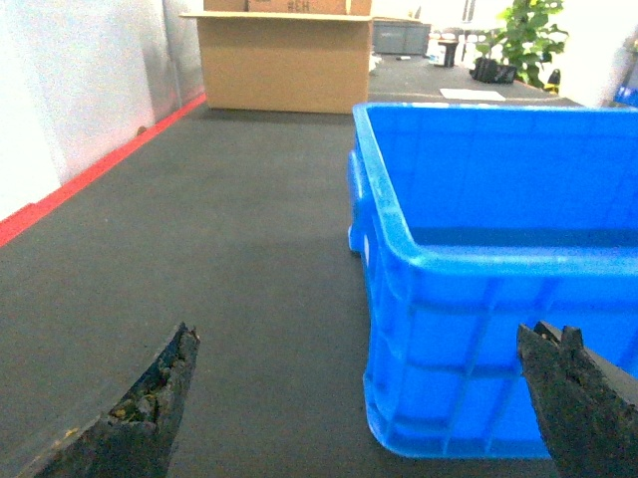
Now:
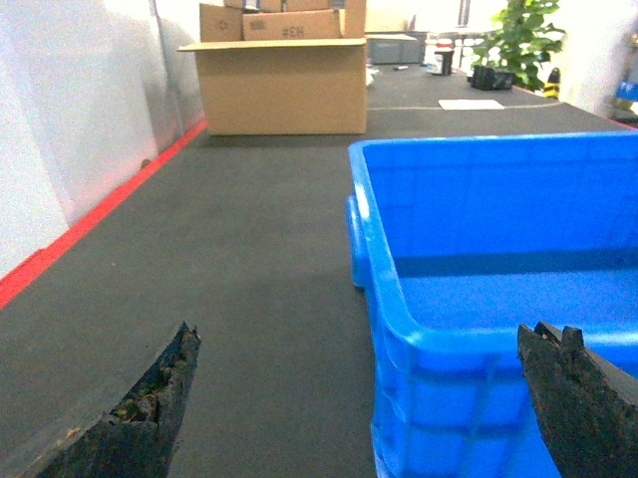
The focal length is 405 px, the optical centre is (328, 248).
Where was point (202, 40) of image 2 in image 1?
[206, 8]
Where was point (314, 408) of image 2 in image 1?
[306, 360]
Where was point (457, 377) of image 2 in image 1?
[458, 308]
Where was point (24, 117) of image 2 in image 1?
[18, 65]
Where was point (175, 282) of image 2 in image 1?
[169, 240]
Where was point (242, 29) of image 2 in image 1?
[247, 1]
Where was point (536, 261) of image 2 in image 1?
[533, 236]
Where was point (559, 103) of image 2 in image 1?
[560, 97]
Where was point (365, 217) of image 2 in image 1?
[368, 163]
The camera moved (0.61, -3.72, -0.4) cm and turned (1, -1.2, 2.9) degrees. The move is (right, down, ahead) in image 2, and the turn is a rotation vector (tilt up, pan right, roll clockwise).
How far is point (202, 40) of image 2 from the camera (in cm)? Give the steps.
Same point in image 1: (206, 8)
Lens distortion: small
With the camera's turn undone = (206, 8) rotated by (-1, 1.2, -2.9) degrees = (205, 25)
Disparity in y = 25 - 40 = -15 px
Pixels from centre = 25 - 248 = -223 px
Depth = (focal length * move down - pixels from centre * move ahead) / disparity = (405 * (-3.72) - (-223) * (-0.4)) / (-15) = (-1506.6 - 89.2) / (-15) = -1595.8 / (-15) = 106.4 cm
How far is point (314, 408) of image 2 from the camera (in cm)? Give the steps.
Same point in image 1: (306, 360)
Lens distortion: small
With the camera's turn undone = (306, 360) rotated by (-1, 1.2, -2.9) degrees = (320, 368)
Disparity in y = 368 - 408 = -40 px
Pixels from centre = 368 - 248 = 120 px
Depth = (focal length * move down - pixels from centre * move ahead) / disparity = (405 * (-3.72) - 120 * (-0.4)) / (-40) = (-1506.6 - (-48)) / (-40) = -1458.6 / (-40) = 36.5 cm
